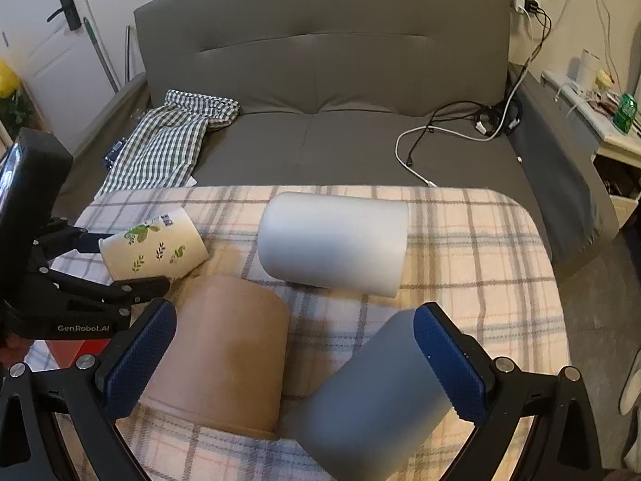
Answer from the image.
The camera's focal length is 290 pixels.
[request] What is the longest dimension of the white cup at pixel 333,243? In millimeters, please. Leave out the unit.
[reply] 99
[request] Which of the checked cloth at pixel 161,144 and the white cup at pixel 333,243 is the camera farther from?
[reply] checked cloth
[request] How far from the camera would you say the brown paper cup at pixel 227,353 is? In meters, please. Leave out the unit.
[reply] 0.130
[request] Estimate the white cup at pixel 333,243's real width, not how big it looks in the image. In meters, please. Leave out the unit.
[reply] 0.066
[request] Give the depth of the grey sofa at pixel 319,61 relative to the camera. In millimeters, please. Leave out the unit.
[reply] 684
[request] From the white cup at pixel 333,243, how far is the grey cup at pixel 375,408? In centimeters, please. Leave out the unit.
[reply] 10.2
